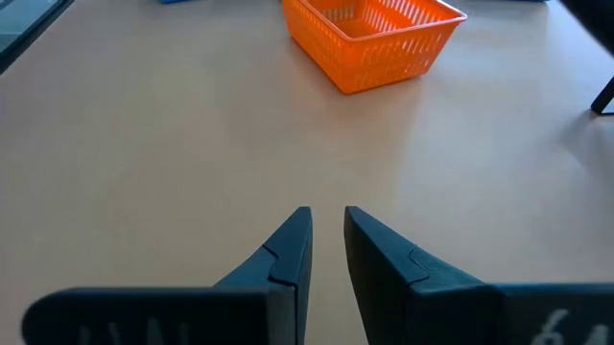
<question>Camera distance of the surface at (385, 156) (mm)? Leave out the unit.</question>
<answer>221</answer>
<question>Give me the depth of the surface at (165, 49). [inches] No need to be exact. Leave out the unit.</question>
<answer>12</answer>
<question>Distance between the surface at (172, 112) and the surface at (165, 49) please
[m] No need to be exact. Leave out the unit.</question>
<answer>0.11</answer>
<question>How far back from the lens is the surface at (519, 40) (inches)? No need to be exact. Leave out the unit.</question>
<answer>13</answer>
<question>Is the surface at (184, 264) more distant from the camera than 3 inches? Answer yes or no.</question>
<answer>Yes.</answer>
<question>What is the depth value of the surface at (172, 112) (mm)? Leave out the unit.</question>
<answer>250</answer>
